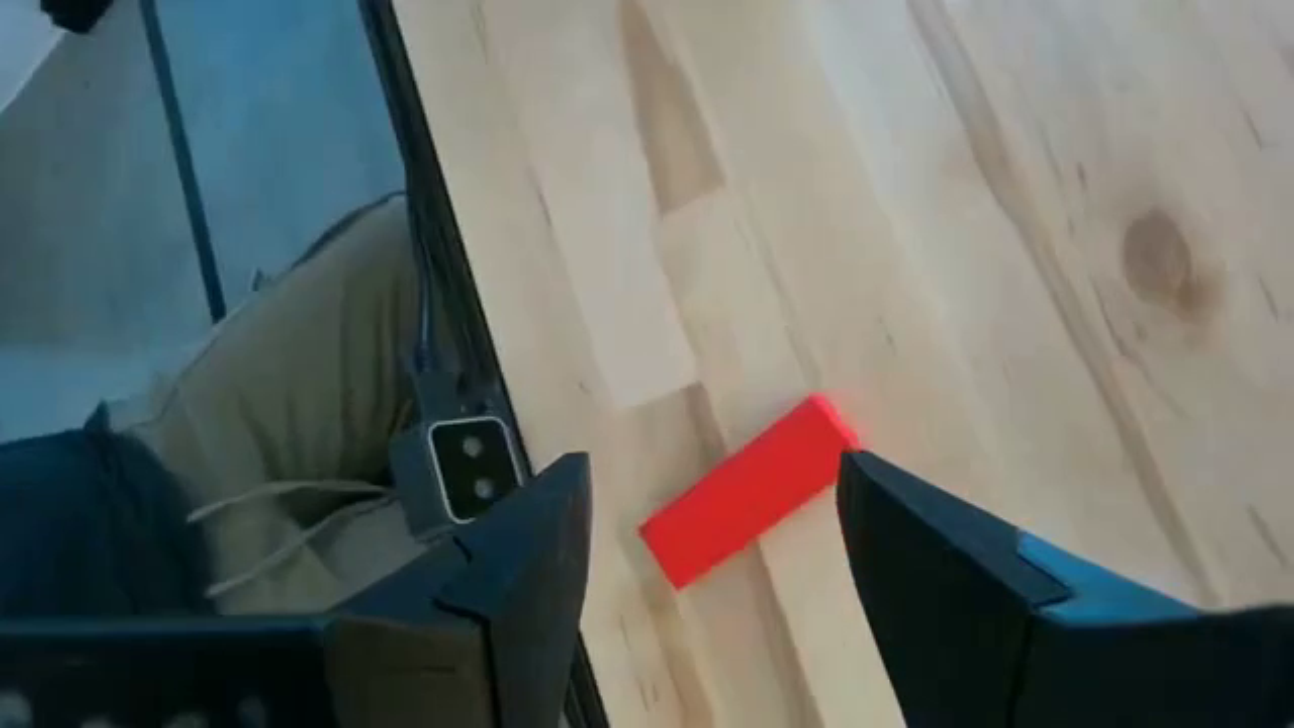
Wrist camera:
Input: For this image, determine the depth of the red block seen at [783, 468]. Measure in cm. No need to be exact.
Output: Roughly 24 cm.
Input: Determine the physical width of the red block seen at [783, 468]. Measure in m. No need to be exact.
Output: Looks like 0.03 m.
